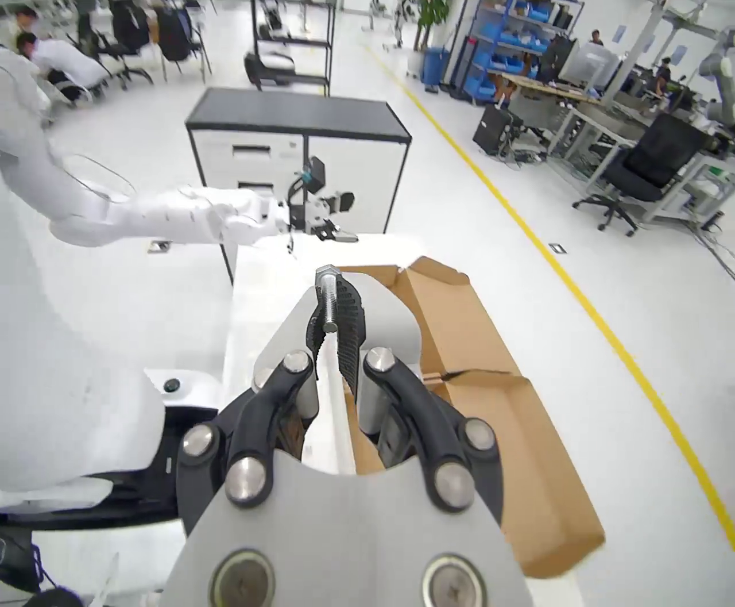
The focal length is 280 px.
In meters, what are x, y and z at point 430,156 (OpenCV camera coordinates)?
(0.862, -1.511, 2.981)

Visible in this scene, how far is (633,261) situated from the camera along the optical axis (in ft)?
7.42

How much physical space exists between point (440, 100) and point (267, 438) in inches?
215.59

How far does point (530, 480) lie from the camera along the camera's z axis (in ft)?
1.69

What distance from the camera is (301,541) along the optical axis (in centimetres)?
4.9

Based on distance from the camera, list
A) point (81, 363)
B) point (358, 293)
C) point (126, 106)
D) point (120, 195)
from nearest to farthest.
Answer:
point (358, 293)
point (81, 363)
point (120, 195)
point (126, 106)

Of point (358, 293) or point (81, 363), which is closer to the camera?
point (358, 293)

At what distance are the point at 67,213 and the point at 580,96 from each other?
4.65 m

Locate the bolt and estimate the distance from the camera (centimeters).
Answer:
(327, 301), 12.4 centimeters

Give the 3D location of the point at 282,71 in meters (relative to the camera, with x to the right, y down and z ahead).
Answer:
(-0.735, -2.375, 2.861)

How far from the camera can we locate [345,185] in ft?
3.45

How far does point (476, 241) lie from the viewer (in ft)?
7.03

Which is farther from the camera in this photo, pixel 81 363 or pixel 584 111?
pixel 584 111

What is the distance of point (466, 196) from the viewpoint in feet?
8.34

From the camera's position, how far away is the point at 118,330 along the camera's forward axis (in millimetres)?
1289

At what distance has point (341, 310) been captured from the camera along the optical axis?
0.402 feet

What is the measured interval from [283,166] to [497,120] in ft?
10.93

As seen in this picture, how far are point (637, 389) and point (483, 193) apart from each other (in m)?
1.96
